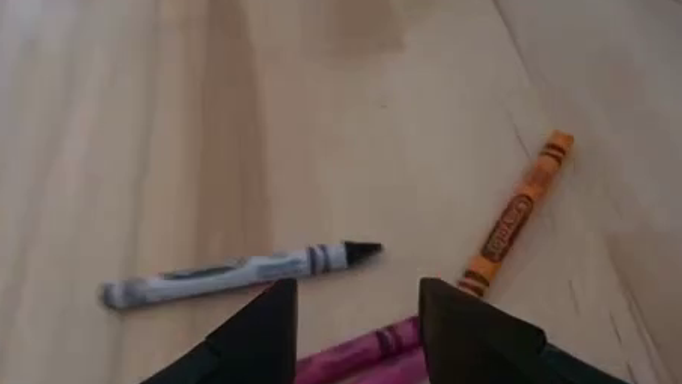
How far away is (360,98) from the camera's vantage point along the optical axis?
0.688 feet

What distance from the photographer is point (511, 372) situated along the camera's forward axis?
0.068 meters

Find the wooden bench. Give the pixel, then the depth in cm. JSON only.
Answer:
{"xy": [65, 139], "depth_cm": 20.7}

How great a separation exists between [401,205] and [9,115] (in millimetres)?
182

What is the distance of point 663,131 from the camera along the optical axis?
0.190m

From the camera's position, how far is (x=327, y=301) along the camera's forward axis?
157mm

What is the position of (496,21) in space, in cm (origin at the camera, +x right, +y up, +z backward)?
(7.2, 7.9, -23.3)

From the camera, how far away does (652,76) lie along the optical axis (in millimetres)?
208

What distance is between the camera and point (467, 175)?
0.183 m

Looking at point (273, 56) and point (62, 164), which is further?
point (273, 56)

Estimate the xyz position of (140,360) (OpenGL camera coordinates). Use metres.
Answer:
(-0.063, -0.053, -0.149)

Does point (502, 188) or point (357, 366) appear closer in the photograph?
point (357, 366)

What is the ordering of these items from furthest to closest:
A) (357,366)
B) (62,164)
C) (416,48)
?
1. (416,48)
2. (62,164)
3. (357,366)

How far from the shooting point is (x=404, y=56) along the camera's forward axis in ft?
0.733

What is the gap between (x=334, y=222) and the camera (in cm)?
17.5

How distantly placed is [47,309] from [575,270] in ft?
0.581

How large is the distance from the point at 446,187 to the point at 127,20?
187mm

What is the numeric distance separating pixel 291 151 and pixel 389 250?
0.059 metres
